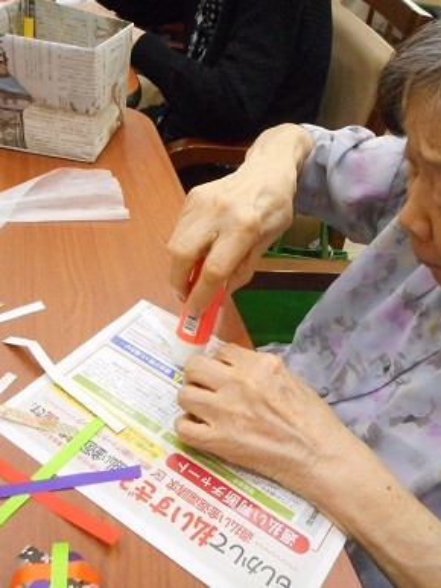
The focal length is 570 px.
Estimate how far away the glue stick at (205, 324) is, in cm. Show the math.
Opposite edges: (202, 264), (176, 362)
Actual size ≈ 8.7 cm
Size in pixels = sqrt((202 - 176)^2 + (362 - 264)^2) = 101 px
Depth = focal length * actual size / size in pixels = 570 * 8.7 / 101 = 49.1 cm
